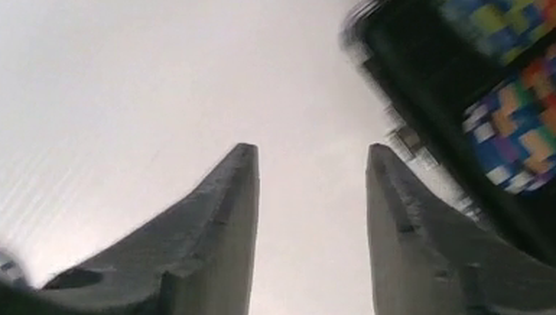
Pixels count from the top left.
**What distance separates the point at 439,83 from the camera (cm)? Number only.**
22.8

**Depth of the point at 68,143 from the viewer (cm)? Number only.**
28.2

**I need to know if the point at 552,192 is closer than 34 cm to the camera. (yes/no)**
yes

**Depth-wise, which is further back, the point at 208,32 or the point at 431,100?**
point at 208,32

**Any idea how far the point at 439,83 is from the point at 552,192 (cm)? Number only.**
6.0

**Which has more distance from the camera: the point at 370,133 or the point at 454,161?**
point at 370,133

